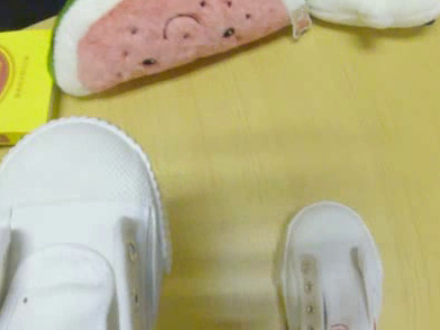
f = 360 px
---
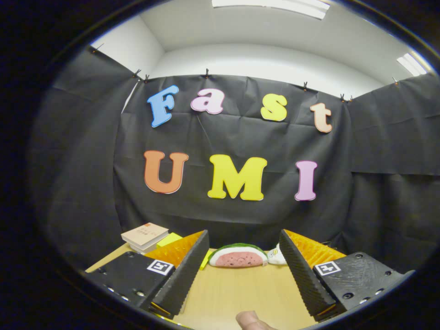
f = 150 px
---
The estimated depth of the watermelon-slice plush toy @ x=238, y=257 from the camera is 22.2 inches.
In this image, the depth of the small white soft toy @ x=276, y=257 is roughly 22.4 inches.
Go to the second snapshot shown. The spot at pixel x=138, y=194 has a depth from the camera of 37.4 inches.
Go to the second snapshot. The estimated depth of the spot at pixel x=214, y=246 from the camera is 33.3 inches.
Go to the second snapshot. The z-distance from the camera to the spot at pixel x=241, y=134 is 37.8 inches.
